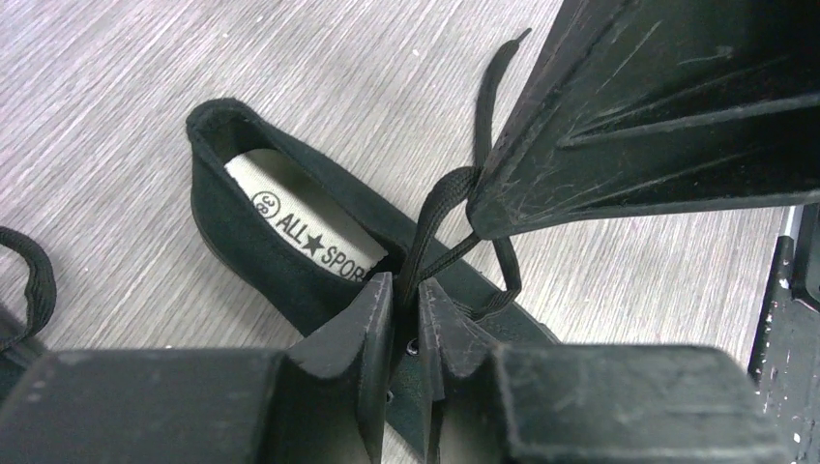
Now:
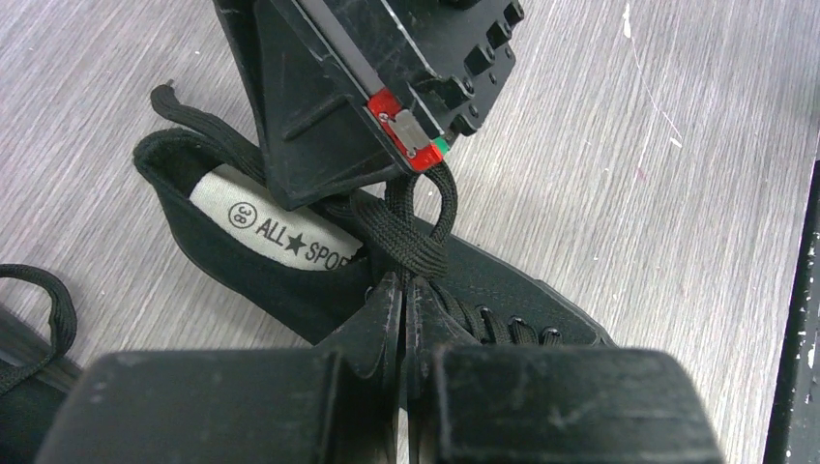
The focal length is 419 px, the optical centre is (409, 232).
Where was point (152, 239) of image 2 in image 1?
[150, 219]
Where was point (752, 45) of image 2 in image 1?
hidden
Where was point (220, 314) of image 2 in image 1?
[213, 309]
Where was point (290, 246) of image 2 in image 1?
[308, 246]
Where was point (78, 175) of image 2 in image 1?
[78, 139]
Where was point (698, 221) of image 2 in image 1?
[678, 277]
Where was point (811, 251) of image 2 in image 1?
[769, 318]
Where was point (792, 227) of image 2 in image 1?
[755, 294]
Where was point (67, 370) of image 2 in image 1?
[34, 349]
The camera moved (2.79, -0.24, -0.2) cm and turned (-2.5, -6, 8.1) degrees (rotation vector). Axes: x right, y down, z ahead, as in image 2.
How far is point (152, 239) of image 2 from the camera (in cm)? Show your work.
In image 1: (150, 219)
Lens distortion: small
With the camera's turn undone = (150, 219) rotated by (2.5, 6, -8.1) degrees = (206, 234)
Disparity in x = 206 - 152 = 54 px
Pixels from centre = 206 - 409 = -203 px
Depth = (focal length * move right - pixels from centre * move ahead) / disparity = (419 * 2.79 - (-203) * (-0.2)) / 54 = (1169.01 - 40.6) / 54 = 1128.41 / 54 = 20.9 cm
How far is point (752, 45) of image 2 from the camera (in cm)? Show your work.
In image 1: hidden, so can't triangulate
Estimated depth ≈ 29.1 cm
